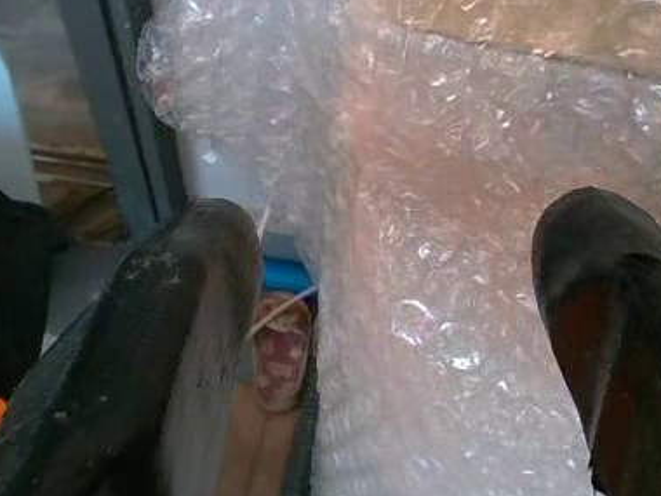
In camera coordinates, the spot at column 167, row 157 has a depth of 34.9 inches.
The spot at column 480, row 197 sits 5.1 inches from the camera.
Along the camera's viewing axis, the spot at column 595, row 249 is 3.3 inches out.
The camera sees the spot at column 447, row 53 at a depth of 4.5 inches.
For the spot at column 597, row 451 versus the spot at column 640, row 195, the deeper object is the spot at column 640, row 195.
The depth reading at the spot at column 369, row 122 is 5.2 inches.
